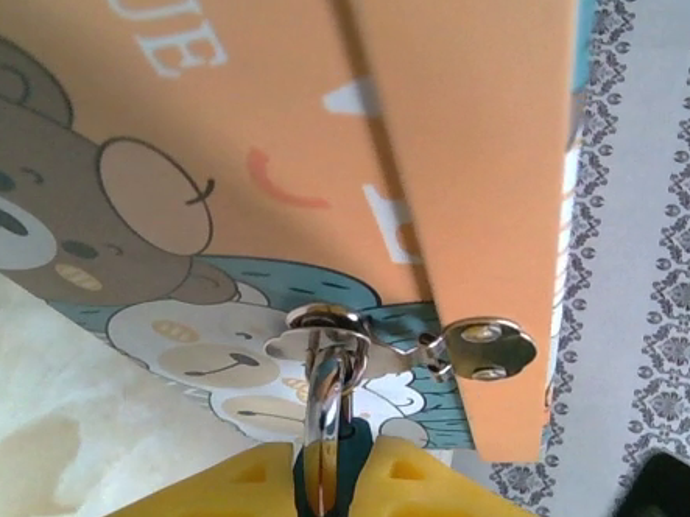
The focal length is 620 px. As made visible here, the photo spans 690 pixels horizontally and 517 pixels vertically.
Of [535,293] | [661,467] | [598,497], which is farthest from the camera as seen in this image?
[598,497]

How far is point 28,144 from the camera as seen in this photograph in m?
0.061

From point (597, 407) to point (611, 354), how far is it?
0.061m

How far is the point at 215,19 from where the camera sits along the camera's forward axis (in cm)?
4.6

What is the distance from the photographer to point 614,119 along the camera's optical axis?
0.707 metres

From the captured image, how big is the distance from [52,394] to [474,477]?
667mm

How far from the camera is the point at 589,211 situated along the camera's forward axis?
0.708m

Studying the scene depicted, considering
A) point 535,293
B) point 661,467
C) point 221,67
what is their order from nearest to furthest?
point 221,67
point 535,293
point 661,467

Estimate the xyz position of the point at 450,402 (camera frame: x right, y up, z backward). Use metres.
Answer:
(0.019, -0.026, -0.113)

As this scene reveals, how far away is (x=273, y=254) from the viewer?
75 millimetres

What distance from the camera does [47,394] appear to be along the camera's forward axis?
0.135m

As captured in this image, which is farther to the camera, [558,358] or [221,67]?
[558,358]

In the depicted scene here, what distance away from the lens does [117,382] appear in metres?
0.156

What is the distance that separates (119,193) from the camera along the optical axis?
0.067m

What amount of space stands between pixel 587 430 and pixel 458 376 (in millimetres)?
668

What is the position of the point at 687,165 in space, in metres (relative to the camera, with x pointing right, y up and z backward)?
(0.372, 0.101, -0.677)

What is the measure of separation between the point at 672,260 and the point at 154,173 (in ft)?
2.350

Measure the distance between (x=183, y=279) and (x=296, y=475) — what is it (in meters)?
0.030

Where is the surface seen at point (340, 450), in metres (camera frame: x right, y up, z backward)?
(-0.001, -0.026, -0.082)

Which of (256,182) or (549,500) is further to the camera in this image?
(549,500)

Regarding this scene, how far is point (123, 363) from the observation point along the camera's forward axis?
0.157m

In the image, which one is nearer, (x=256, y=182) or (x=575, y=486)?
(x=256, y=182)
